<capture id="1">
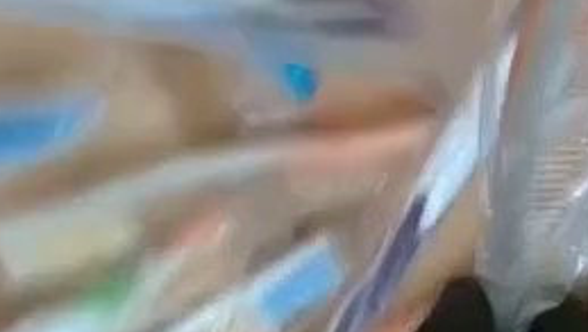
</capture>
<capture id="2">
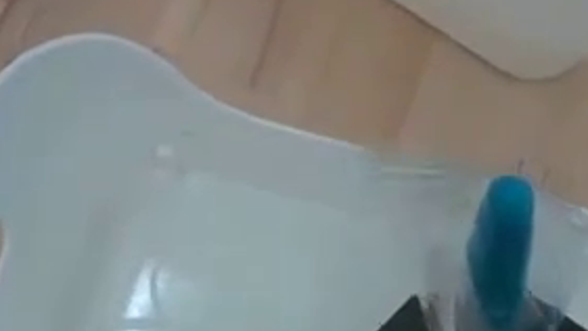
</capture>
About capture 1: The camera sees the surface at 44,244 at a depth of 0.195 m.
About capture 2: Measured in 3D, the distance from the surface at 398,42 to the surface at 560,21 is 0.064 m.
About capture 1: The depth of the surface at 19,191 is 0.185 m.
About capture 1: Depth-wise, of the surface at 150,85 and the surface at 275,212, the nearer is the surface at 150,85.
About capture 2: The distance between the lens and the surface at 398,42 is 0.241 m.
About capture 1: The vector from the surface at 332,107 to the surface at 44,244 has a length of 0.078 m.
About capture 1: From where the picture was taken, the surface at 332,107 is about 0.191 m away.
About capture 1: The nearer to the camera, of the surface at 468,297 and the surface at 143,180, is the surface at 468,297.
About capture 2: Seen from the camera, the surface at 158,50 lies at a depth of 0.234 m.
